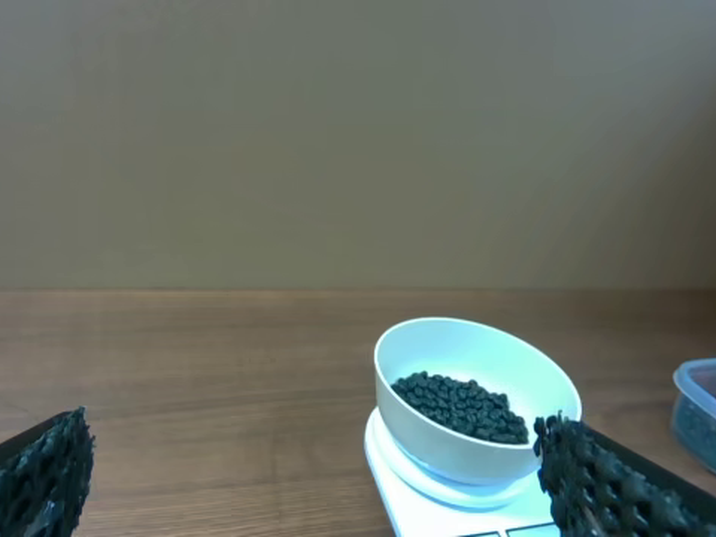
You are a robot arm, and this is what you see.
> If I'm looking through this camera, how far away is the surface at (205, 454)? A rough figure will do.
0.41 m
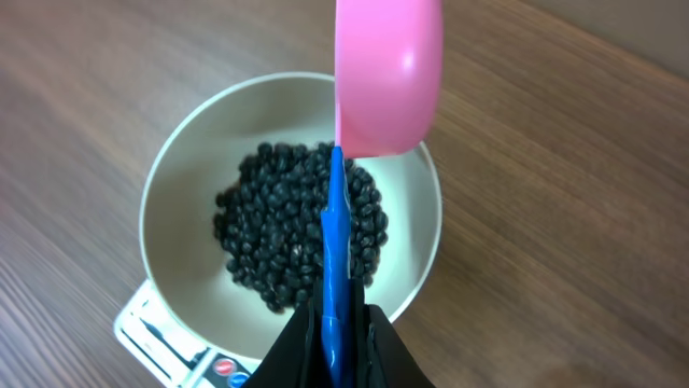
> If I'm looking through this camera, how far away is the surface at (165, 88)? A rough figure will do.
0.35 m
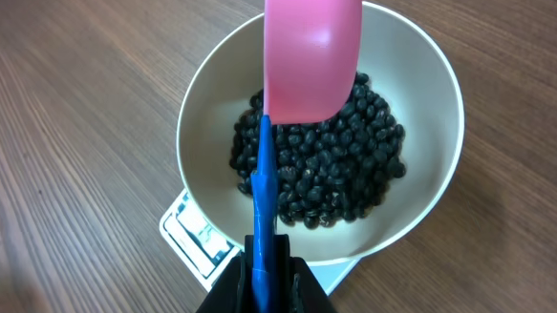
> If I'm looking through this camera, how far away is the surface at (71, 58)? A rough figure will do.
0.41 m
